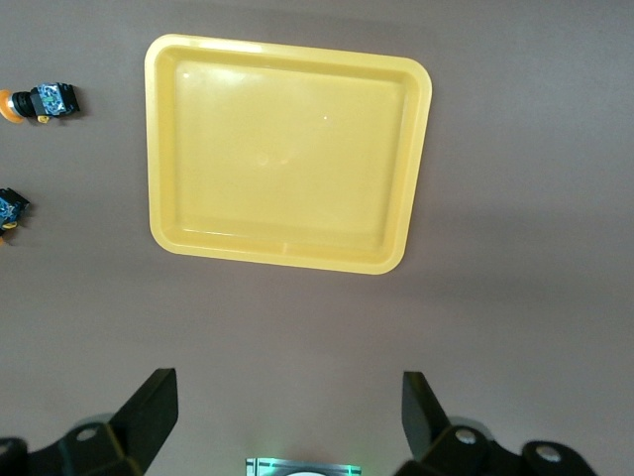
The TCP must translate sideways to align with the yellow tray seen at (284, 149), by 0.030 metres left.
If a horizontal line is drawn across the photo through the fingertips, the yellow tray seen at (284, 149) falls above it.
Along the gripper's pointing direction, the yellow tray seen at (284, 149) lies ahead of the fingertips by 0.345 metres.
